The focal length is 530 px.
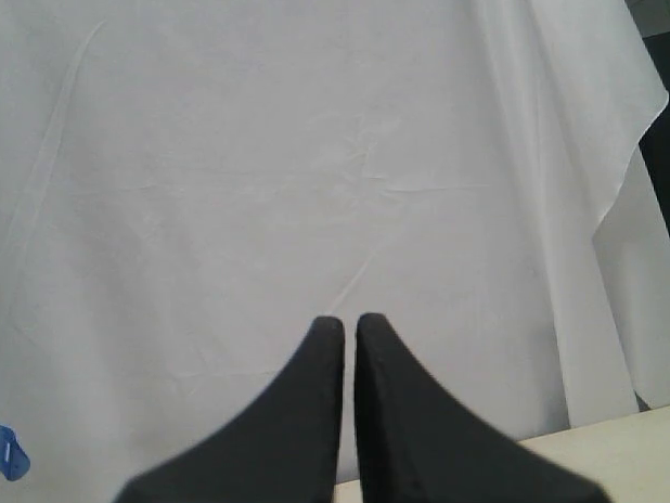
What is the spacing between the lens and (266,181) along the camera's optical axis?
72.5cm

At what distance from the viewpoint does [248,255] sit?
726mm

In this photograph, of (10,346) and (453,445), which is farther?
(10,346)

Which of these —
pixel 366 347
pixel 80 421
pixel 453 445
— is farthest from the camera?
pixel 80 421

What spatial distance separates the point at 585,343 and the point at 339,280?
1.138ft

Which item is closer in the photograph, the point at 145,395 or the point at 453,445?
the point at 453,445

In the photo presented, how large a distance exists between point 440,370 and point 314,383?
27.24 inches

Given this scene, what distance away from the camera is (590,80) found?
0.674 metres

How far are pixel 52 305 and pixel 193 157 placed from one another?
0.268 m

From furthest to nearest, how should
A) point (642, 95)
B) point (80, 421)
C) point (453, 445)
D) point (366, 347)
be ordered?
1. point (80, 421)
2. point (642, 95)
3. point (366, 347)
4. point (453, 445)

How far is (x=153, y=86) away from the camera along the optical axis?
2.350ft

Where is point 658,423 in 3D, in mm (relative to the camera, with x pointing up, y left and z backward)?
(-223, -421, -713)

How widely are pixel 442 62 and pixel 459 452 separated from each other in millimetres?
744

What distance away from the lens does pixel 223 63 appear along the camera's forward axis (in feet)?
2.365

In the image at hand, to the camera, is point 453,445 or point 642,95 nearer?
point 453,445

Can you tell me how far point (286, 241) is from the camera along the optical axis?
2.391ft

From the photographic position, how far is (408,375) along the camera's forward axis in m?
0.088

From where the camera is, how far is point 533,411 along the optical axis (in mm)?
757

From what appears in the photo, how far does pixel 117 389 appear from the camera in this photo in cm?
72.3

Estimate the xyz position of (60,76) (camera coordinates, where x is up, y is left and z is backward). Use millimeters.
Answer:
(234, 367, -711)

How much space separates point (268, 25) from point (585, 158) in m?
0.462

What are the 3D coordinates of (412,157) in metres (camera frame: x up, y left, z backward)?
(0.130, -0.107, -0.736)
